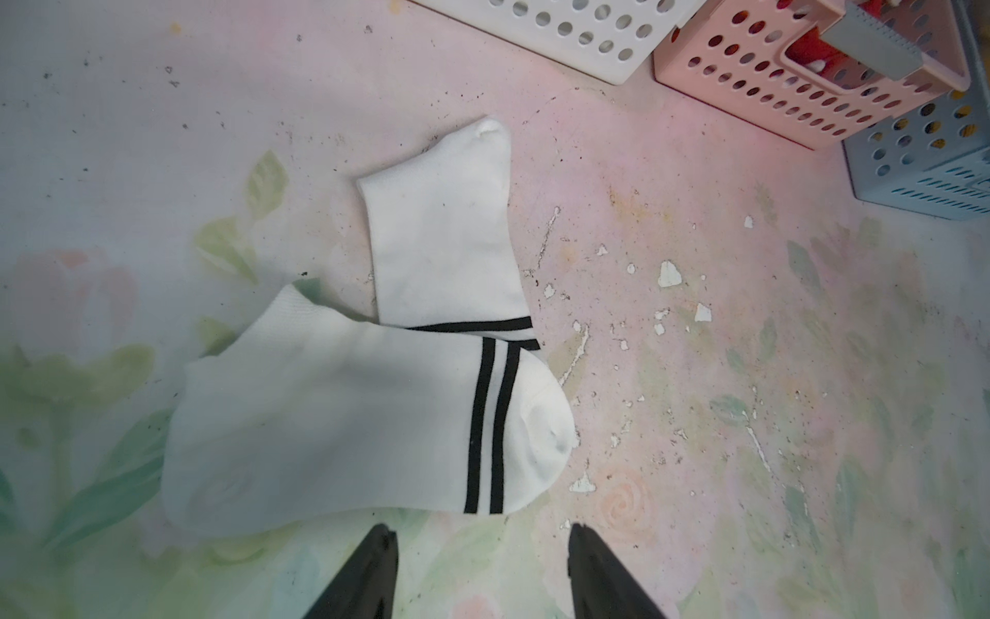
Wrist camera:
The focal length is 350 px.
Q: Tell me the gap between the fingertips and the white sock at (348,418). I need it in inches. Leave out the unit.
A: 3.3
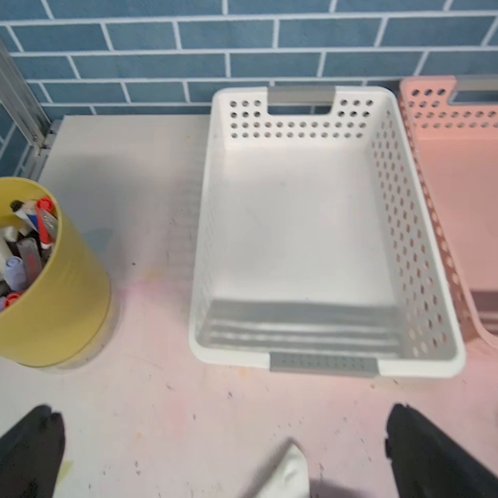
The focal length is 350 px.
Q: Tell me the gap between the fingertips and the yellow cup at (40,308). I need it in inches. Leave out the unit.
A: 7.7
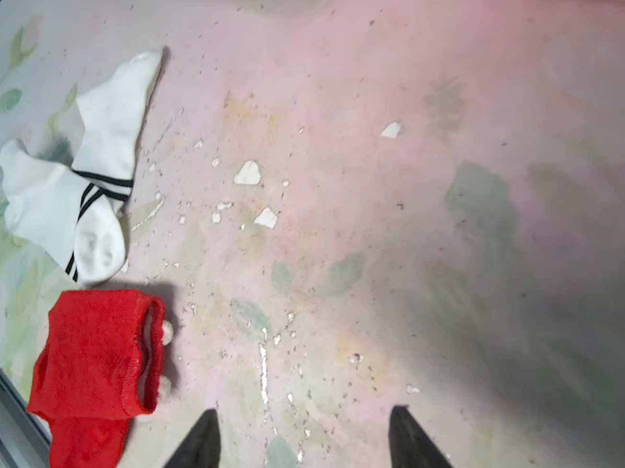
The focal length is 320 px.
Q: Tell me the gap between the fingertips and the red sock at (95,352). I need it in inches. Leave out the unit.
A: 8.1
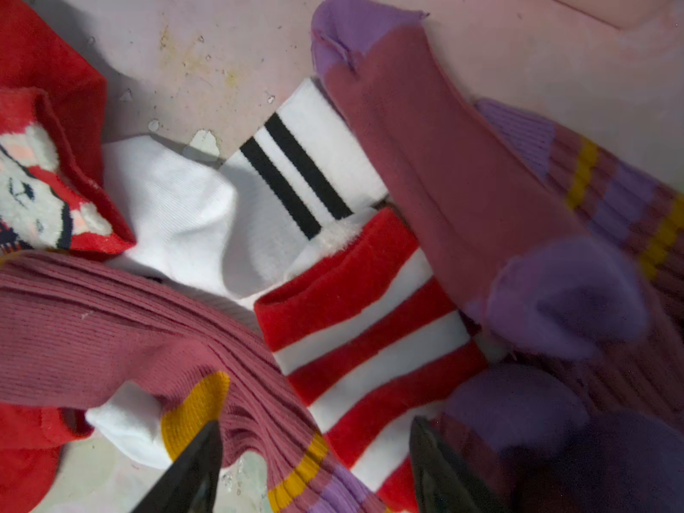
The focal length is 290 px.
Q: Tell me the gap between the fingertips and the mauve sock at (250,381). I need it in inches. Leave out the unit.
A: 2.5
